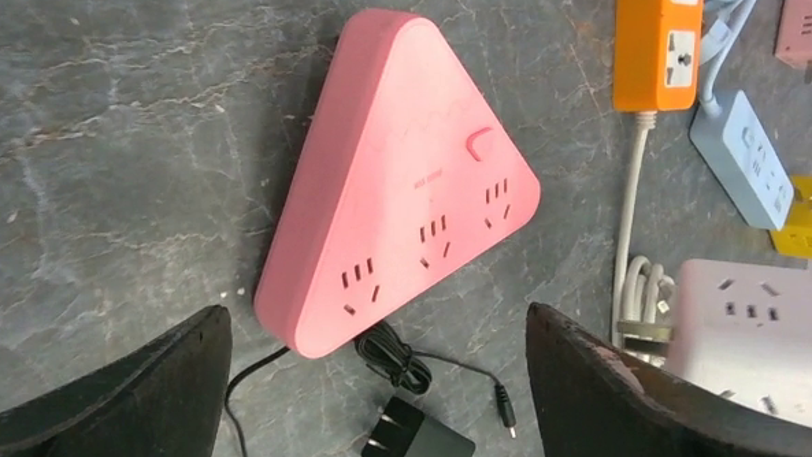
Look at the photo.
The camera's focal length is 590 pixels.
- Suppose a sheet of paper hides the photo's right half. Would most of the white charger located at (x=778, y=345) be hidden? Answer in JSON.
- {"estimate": "yes"}
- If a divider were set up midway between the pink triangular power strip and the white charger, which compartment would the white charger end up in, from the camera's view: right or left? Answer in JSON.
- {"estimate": "right"}
